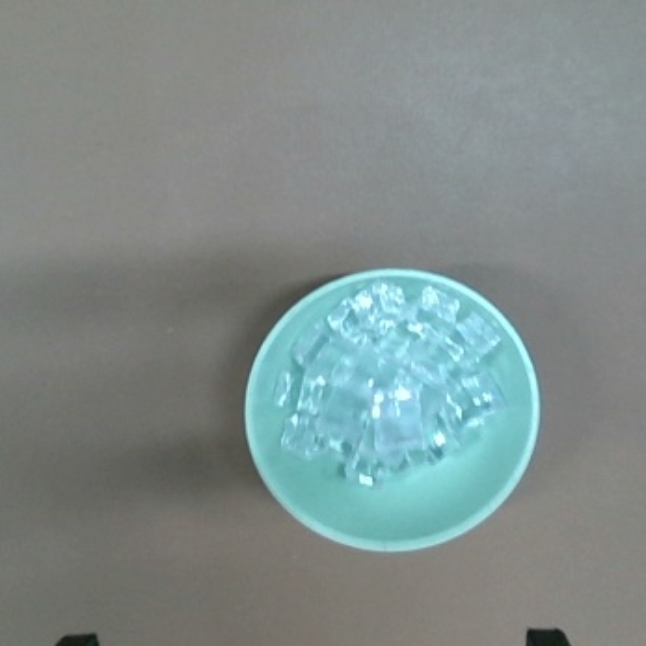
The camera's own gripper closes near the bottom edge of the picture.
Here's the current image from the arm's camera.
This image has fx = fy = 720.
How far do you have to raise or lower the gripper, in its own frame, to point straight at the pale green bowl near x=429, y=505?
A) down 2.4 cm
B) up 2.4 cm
A)
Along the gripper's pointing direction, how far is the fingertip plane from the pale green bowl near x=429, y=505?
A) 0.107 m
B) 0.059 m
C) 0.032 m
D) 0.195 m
D)
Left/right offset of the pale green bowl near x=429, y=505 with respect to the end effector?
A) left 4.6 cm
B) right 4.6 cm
B)
